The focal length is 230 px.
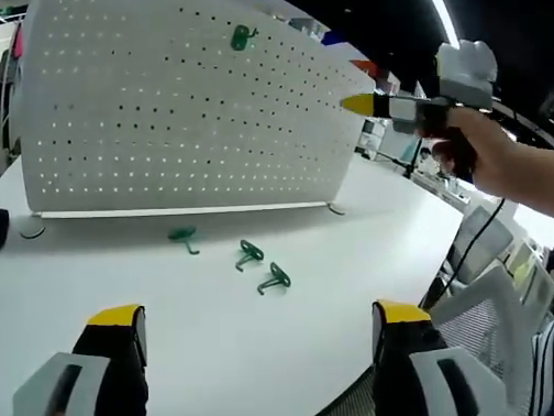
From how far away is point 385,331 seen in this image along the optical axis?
0.076 meters

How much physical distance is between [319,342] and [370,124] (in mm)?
4333

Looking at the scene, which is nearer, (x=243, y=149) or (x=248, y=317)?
(x=248, y=317)

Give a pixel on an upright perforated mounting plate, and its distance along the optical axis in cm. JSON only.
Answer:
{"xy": [178, 102], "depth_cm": 29.1}

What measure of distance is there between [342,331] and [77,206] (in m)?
0.430

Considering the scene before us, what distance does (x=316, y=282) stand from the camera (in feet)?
1.135

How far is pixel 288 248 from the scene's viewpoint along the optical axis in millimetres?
406

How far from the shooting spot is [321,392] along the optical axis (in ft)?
0.602

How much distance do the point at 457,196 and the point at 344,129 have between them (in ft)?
10.341

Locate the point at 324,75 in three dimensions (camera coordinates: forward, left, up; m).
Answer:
(0.410, -0.102, 0.265)

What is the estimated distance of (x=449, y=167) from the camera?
0.693 feet

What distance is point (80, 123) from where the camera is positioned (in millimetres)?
216

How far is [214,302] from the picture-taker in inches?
10.06

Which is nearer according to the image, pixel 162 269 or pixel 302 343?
pixel 302 343

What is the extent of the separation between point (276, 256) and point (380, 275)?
21.2cm

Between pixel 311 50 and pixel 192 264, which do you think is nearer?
pixel 192 264

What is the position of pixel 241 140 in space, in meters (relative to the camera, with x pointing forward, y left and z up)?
(0.387, 0.061, 0.117)

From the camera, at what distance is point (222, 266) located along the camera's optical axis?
1.033 feet

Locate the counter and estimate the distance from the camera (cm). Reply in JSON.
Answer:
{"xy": [233, 334], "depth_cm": 22.5}
